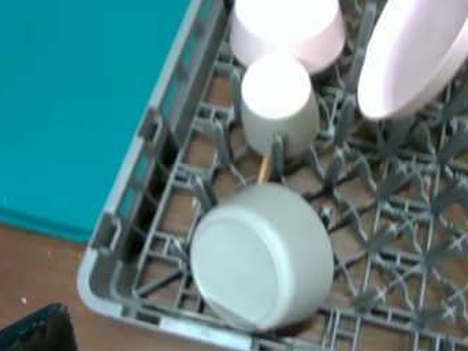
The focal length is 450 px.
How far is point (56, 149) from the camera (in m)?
0.465
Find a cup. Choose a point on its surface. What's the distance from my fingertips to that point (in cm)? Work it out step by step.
Where the fingertips would meet: at (284, 330), depth ≈ 9.5 cm
Cup: at (263, 262), depth ≈ 29.8 cm
Ahead = object depth - fingertip depth = 29.8 - 9.5 = 20.3 cm
Right of the fingertips ≈ -1.4 cm
Down from the fingertips ≈ 2.9 cm
Total distance = √(ahead² + right² + down²) = √(20.3² + (-1.4)² + 2.9²) = 20.6 cm
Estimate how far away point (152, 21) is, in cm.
52.5
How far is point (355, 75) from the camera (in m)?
0.428
